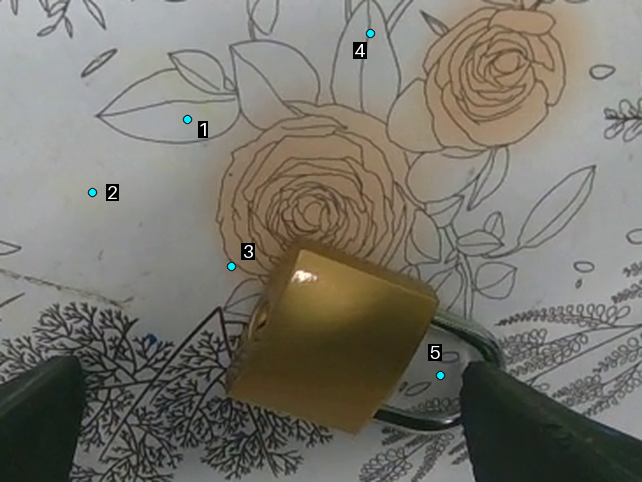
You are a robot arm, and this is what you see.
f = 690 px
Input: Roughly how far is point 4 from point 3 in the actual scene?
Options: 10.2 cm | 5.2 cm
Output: 5.2 cm
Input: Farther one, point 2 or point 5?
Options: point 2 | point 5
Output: point 5
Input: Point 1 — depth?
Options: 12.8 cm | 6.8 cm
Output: 12.8 cm
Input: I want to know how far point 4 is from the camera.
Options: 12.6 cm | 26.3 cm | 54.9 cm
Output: 12.6 cm
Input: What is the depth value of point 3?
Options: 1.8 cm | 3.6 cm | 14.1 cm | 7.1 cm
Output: 14.1 cm
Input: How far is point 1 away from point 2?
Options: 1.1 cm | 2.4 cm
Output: 2.4 cm
